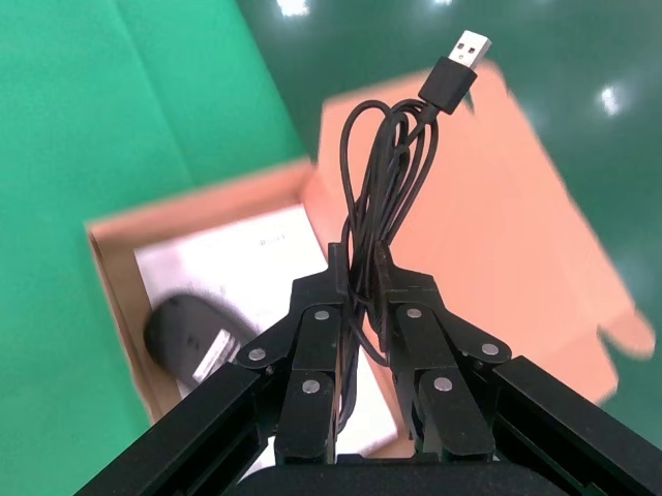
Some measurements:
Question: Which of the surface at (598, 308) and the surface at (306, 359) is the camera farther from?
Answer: The surface at (598, 308).

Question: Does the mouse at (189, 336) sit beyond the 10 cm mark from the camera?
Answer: Yes.

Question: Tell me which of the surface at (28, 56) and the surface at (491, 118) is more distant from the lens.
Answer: The surface at (491, 118).

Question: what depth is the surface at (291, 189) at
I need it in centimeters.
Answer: 40 cm.

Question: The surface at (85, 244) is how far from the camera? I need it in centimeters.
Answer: 34 cm.

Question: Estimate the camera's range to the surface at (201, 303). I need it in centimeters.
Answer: 32 cm.

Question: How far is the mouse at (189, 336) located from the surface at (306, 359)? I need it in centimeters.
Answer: 23 cm.

